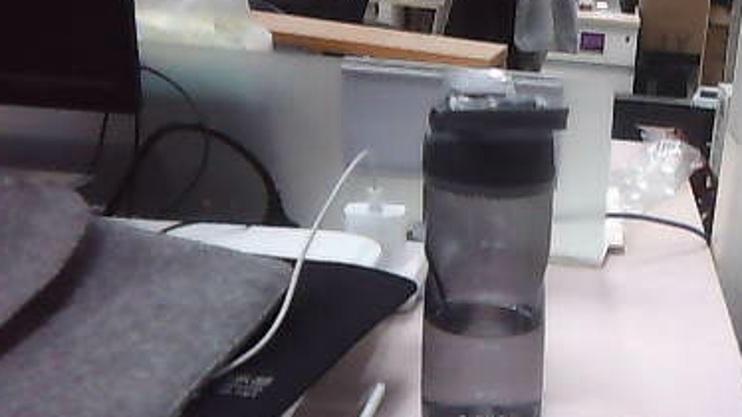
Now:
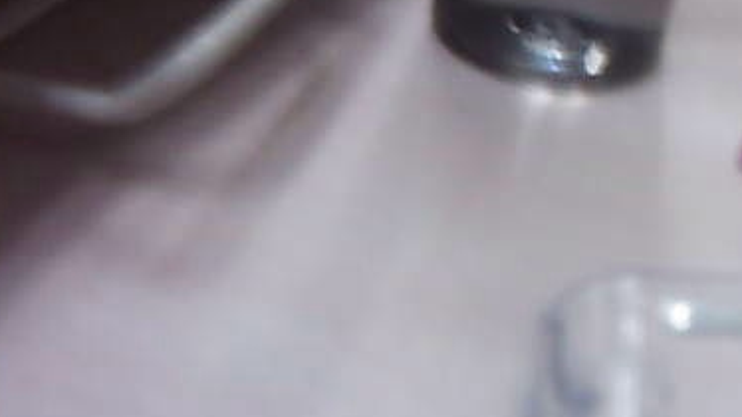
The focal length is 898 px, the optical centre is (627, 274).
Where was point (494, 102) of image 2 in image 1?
out of view
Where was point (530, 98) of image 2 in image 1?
out of view
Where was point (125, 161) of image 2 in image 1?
out of view
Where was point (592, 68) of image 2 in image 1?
out of view
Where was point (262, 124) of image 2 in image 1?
out of view
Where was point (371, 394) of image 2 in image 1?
out of view
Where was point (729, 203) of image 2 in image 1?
out of view
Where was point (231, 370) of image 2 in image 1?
out of view
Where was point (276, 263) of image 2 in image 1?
out of view
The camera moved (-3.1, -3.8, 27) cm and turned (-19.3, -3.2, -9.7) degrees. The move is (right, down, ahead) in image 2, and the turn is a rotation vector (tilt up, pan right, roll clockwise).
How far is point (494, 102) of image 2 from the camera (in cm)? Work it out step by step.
In image 1: out of view, so can't triangulate
Estimated depth ≈ 25.2 cm
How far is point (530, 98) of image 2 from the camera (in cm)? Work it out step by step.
In image 1: out of view, so can't triangulate
Estimated depth ≈ 25.7 cm
